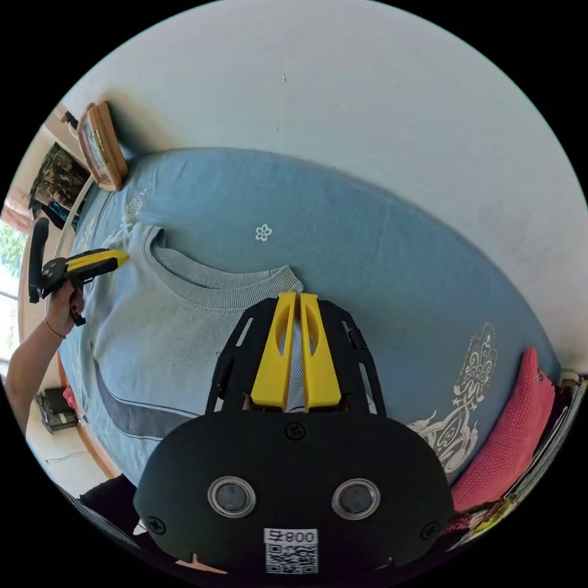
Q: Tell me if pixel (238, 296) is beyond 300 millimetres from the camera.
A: No.
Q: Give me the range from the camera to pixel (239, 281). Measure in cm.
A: Its depth is about 22.8 centimetres.
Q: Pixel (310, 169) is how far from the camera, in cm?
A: 24.6 centimetres, roughly.
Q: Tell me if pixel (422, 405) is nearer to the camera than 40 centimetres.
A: Yes.
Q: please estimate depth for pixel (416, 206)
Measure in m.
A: Maybe 0.223 metres.
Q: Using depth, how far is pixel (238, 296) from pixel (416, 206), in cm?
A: It comes to 32.1 centimetres.
